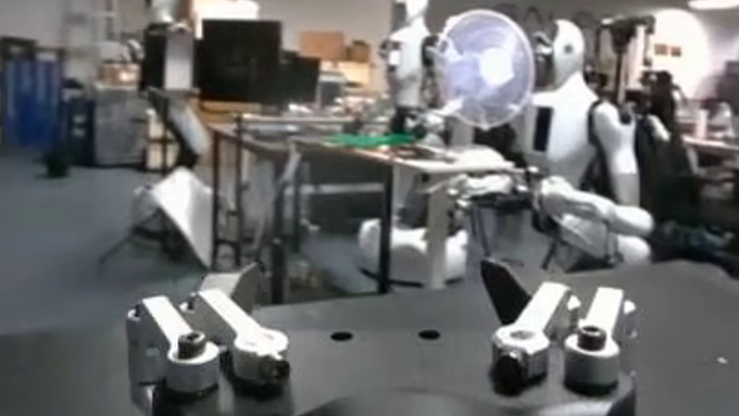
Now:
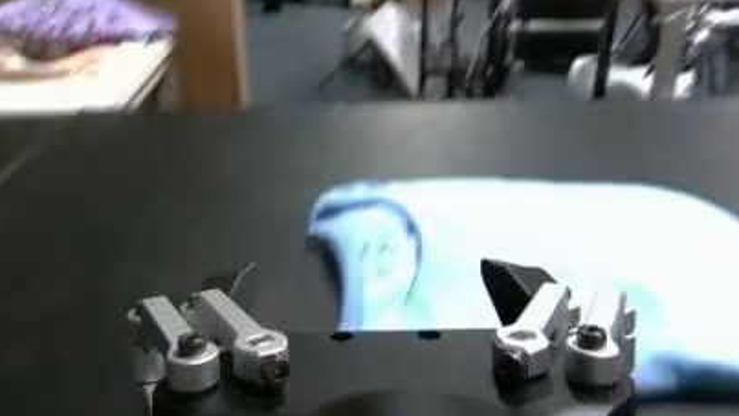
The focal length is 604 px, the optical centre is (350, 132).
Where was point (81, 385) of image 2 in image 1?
out of view
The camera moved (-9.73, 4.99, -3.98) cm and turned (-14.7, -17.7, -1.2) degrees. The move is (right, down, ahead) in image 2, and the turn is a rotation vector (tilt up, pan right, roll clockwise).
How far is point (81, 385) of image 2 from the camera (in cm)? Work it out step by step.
Same point in image 1: out of view, so can't triangulate
Depth by eye ≈ 31.8 cm
